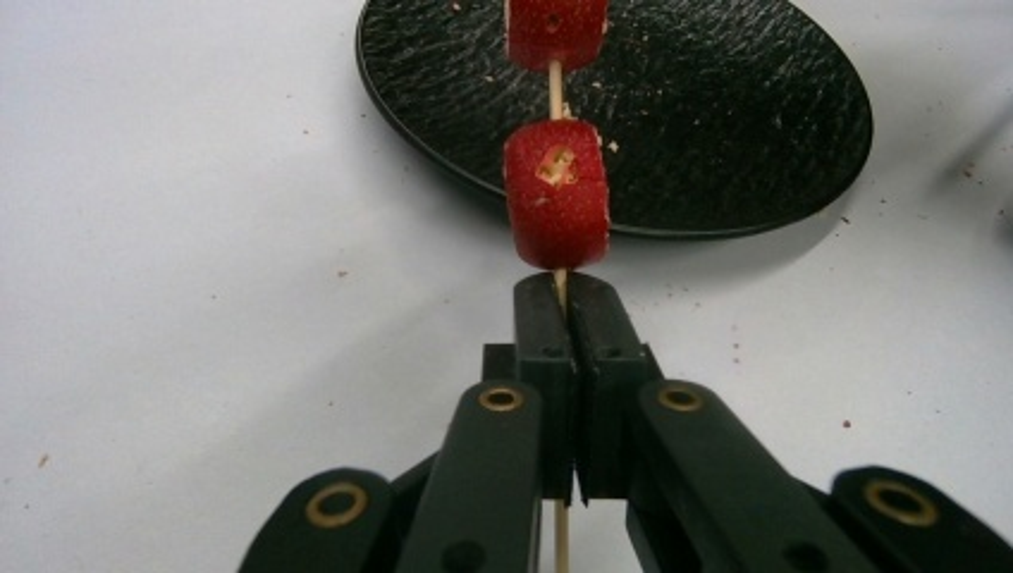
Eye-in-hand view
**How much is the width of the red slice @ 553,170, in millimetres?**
17

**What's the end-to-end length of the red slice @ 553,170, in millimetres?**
26

